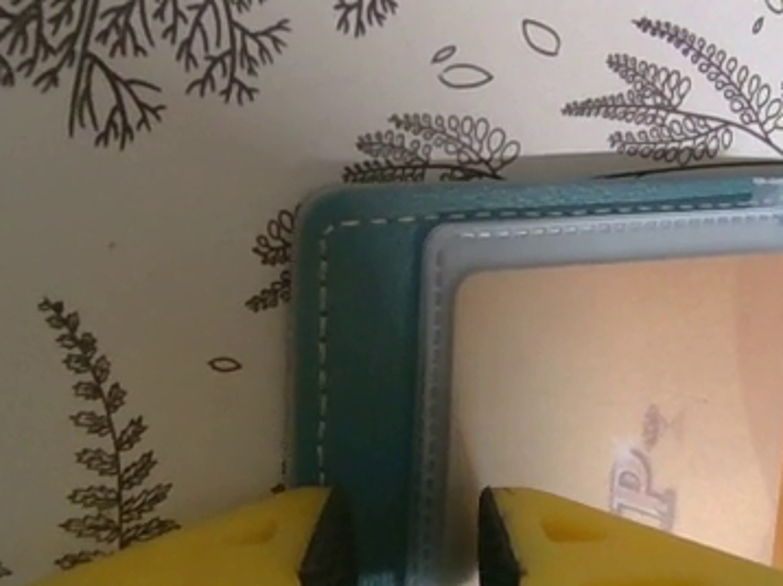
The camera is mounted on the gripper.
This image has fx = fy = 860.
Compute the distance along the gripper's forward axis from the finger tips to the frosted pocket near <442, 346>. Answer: Approx. 0.4 in
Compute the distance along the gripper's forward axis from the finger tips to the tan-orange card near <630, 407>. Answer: Approx. 0.5 in
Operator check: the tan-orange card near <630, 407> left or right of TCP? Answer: Right
